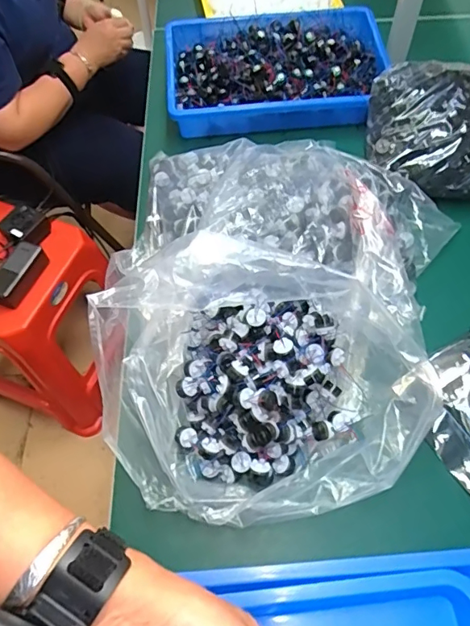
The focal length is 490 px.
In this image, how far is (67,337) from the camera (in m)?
1.453

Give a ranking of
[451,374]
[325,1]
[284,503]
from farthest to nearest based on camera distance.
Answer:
[325,1] → [451,374] → [284,503]

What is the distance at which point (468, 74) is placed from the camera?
0.721m

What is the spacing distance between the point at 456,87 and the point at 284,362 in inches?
19.51

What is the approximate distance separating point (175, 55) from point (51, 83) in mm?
296

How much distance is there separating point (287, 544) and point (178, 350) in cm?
24.5

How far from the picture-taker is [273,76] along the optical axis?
0.820m

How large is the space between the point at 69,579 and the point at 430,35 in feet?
3.691

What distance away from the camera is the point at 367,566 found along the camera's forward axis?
1.579ft

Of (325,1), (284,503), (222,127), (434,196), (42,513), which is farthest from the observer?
(325,1)

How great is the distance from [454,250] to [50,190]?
86.7 cm

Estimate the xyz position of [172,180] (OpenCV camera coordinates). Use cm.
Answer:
(-9.1, -19.0, 70.5)

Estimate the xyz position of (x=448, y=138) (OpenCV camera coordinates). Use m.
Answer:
(0.297, -0.243, 0.678)

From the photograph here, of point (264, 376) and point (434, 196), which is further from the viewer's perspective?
point (434, 196)

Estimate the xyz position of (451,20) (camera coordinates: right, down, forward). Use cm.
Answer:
(43.3, -58.6, 97.5)

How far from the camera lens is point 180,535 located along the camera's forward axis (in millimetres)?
515

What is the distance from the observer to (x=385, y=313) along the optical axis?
56.2 centimetres

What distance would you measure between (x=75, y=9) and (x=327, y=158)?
3.052ft

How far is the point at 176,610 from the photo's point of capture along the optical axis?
28.3 cm

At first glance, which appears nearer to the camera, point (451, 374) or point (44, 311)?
point (451, 374)

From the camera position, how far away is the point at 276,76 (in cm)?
81.6

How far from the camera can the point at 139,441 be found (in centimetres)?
55.5

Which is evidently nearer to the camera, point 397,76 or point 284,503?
point 284,503
